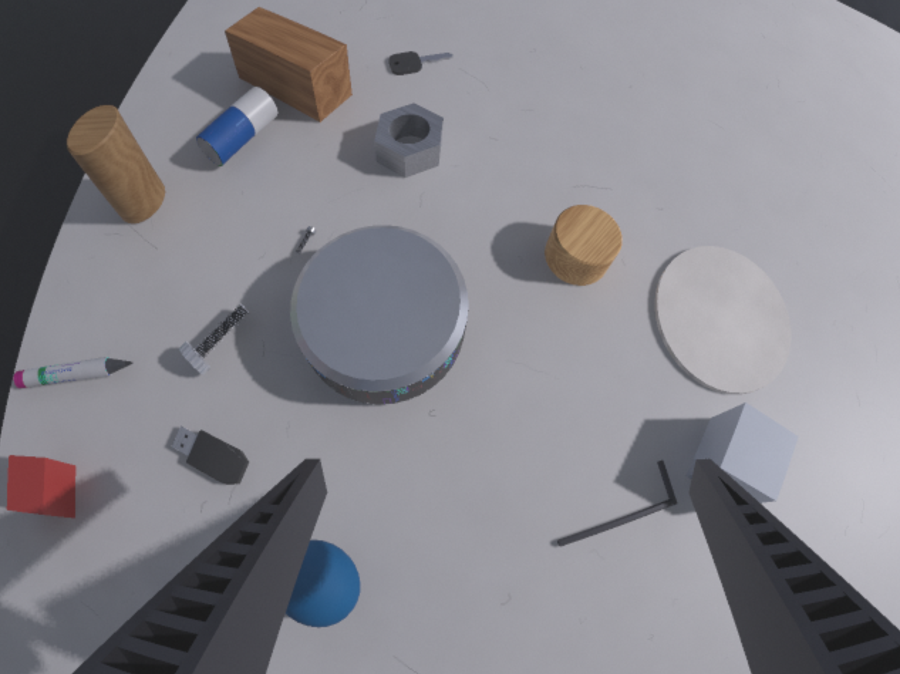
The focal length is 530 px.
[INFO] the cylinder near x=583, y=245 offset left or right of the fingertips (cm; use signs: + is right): +4.0
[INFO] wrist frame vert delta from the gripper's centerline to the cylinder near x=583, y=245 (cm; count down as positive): -3.4
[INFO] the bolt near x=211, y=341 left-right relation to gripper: left
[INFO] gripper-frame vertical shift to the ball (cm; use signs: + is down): +7.2
